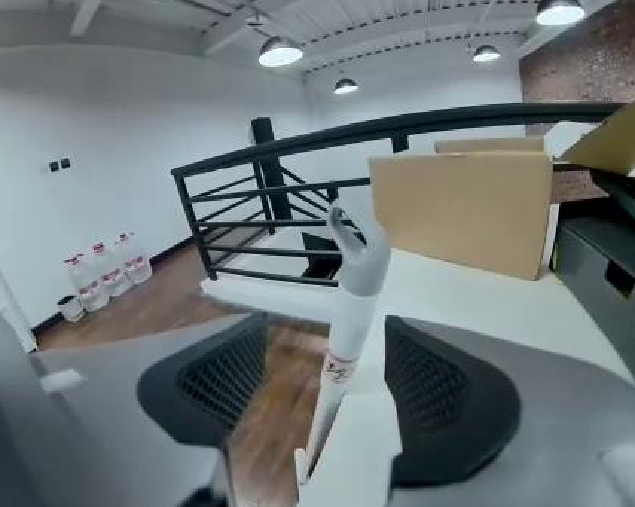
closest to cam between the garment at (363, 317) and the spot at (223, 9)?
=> I don't see any garment in this image.
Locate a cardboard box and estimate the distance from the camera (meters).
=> (463, 208), 0.22 m
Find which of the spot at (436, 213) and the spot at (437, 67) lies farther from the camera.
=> The spot at (437, 67) is further away.
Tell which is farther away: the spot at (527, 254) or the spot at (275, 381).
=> It would be the spot at (275, 381).
